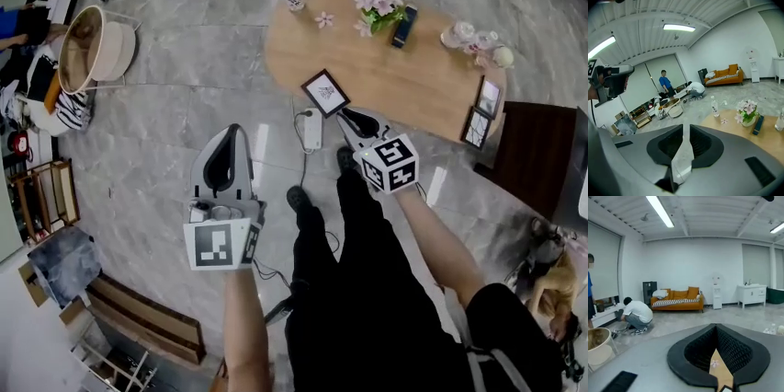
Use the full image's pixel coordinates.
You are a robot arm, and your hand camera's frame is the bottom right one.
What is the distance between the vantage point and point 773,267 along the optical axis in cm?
223.2

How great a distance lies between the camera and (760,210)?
0.813 meters

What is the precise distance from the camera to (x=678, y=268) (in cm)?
316.7

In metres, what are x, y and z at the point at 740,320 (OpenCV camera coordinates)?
(1.325, 0.717, 1.812)

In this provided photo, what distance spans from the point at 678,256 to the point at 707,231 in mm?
1403

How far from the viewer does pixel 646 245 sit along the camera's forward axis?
330.9 centimetres

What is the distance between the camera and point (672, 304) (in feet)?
8.939

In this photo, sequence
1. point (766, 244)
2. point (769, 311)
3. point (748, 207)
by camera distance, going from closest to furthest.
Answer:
point (748, 207) < point (769, 311) < point (766, 244)

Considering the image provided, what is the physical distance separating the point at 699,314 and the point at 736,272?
2.031m

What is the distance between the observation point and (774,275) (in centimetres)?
228.1

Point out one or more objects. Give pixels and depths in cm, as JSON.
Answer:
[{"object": "orange sofa", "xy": [675, 298], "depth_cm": 307.2}]

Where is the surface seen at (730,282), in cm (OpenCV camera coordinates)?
(161.3, -39.8, 281.4)

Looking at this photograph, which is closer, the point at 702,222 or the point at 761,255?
the point at 702,222

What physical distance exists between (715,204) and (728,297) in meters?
3.000

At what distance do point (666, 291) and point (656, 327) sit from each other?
139.6 cm

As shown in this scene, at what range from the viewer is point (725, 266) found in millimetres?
2740

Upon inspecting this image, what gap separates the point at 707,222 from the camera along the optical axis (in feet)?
6.565

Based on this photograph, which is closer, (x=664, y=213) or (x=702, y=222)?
(x=664, y=213)
